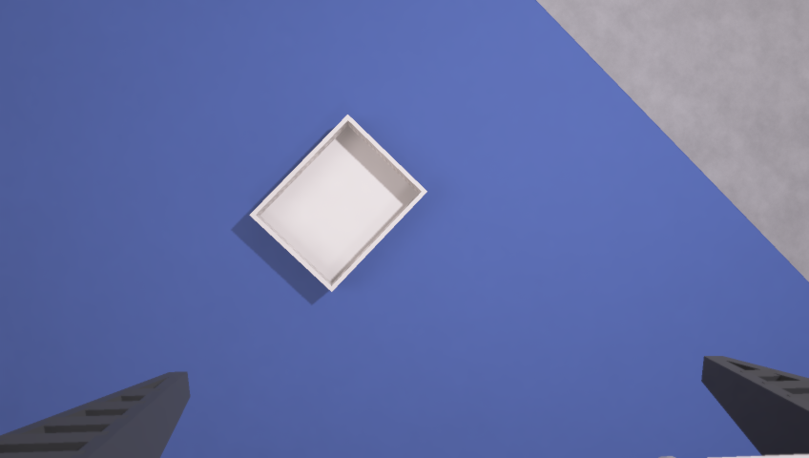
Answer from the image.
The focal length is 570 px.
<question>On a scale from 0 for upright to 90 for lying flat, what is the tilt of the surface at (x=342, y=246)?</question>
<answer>90 deg.</answer>
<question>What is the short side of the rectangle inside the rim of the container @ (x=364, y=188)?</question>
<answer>8.1 centimeters.</answer>
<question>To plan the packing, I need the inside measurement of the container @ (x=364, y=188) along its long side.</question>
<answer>10.4 centimeters.</answer>
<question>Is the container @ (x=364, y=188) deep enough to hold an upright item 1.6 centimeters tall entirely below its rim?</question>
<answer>Yes.</answer>
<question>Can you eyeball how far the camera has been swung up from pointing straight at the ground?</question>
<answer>6 deg.</answer>
